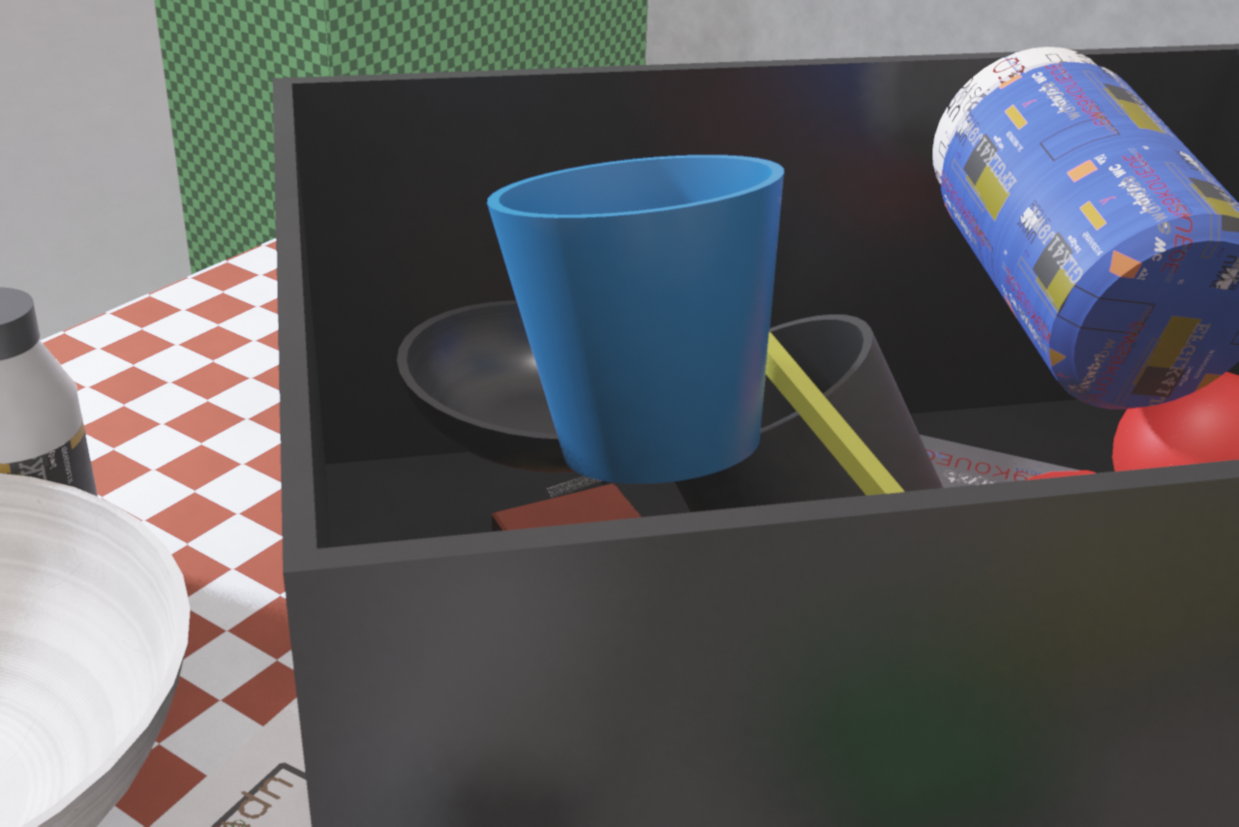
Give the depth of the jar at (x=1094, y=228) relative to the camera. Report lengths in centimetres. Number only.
46.5

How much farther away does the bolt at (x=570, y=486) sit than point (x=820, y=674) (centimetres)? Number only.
26.9

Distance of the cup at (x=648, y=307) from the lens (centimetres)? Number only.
36.1

